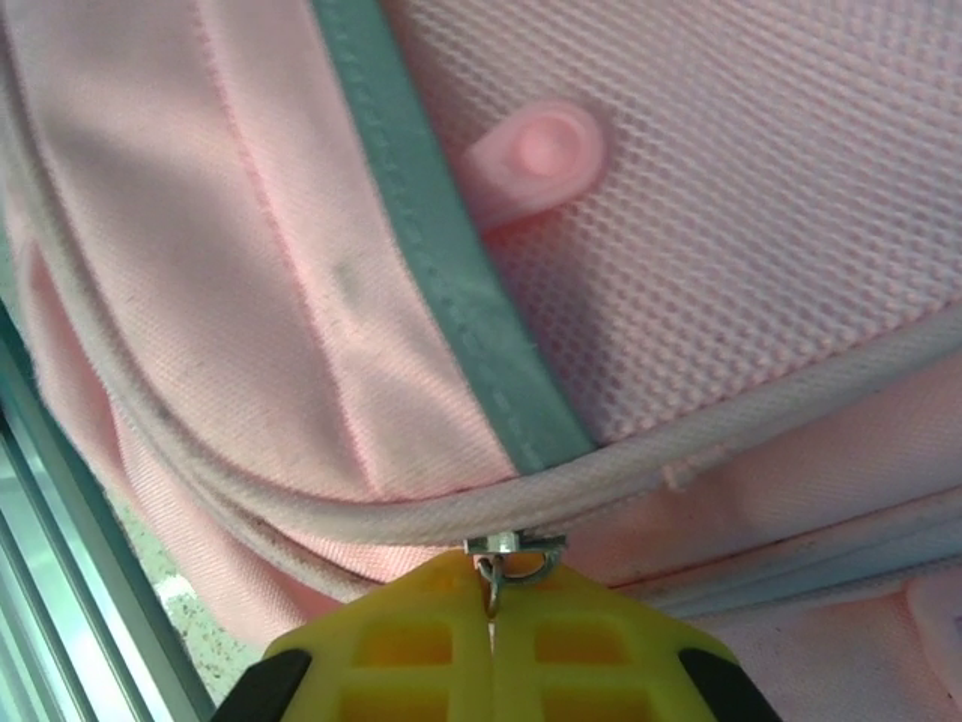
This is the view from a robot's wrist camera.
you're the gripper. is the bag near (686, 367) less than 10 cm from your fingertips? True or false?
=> True.
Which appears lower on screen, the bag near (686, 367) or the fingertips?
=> The fingertips.
